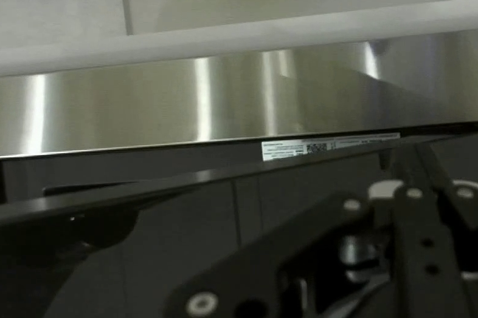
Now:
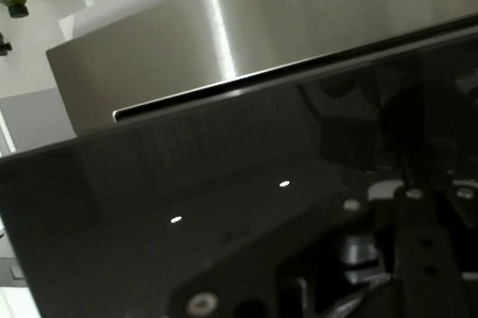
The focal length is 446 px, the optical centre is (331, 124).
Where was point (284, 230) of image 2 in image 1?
on the gripper
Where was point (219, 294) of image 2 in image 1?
on the gripper
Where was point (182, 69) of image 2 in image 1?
out of view
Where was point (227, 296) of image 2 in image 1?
on the gripper
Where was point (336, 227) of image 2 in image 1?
on the gripper
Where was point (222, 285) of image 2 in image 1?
on the gripper
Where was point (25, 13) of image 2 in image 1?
out of view
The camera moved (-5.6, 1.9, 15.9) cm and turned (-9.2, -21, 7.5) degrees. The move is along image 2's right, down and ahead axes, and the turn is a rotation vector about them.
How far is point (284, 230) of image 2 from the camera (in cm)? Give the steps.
In image 1: it moves with the camera, so can't triangulate
Estimated depth ~ 10.9 cm
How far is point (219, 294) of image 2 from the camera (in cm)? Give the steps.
In image 1: it moves with the camera, so can't triangulate
Estimated depth ~ 8.8 cm
